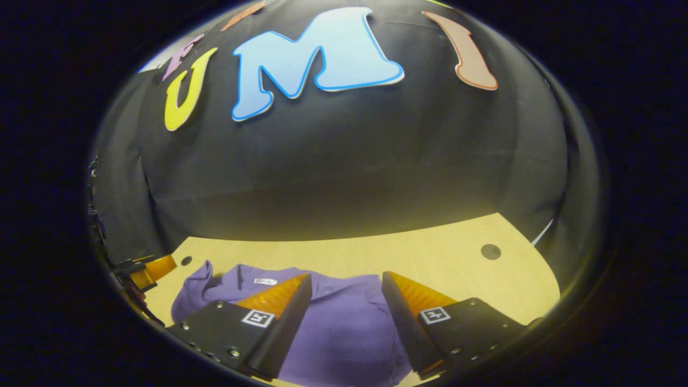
Which object lies further away from the lens, the table at (430, 258) or the purple garment at (344, 328)? Answer: the table
Which object lies further away from the lens, the surface at (312, 208) or the surface at (364, 117)? Answer: the surface at (312, 208)
Which object lies further away from the lens, the surface at (466, 216) or the surface at (405, 135)? Answer: the surface at (466, 216)
Which object lies further away from the lens, the surface at (274, 117) or the surface at (316, 228)? Answer: the surface at (316, 228)
What's the depth to the surface at (431, 81) (centimetres)? Answer: 22.1 cm
Straight-line distance, the surface at (364, 117) to the table at (430, 258) (centimetres)? Answer: 33.0 cm
Distance of the surface at (466, 216) relative to the purple garment at (344, 328) (centimetres)? Answer: 40.3 cm
how far between the surface at (316, 228) and the surface at (312, 208)
Give it in centimetres. Answer: 6.2 cm
